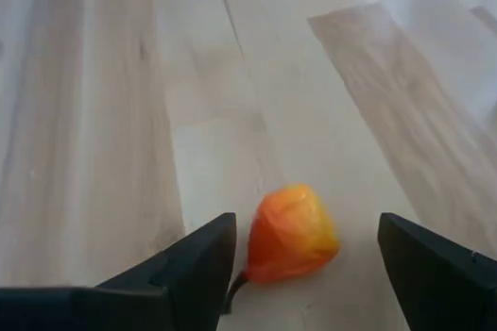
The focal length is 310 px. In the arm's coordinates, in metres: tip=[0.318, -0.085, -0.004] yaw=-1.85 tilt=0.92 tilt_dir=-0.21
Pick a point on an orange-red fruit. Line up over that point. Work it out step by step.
Orange-red fruit: at (288, 234)
Going straight down, the gripper lands at: (313, 226)
Offset right in the picture: about -0.008 m
Offset up in the picture: about -0.009 m
Picture right, in the arm's axes = (cos(yaw), sin(yaw)) = (cos(-1.85), sin(-1.85)) = (-0.276, -0.961)
Picture up, in the arm's axes = (-sin(yaw), cos(yaw)) = (0.961, -0.276)
Move = offset right * picture right + offset up * picture up = -0.008 * (-0.276, -0.961) + (-0.009) * (0.961, -0.276) = (-0.006, 0.010) m
Goal = tip + move = (0.318, -0.085) + (-0.006, 0.010) = (0.312, -0.075) m
Length of the move = sqrt((-0.006)^2 + 0.010^2) = 0.012 m
Lined up already (within 0.02 m)? 0.012 < 0.02, so yes
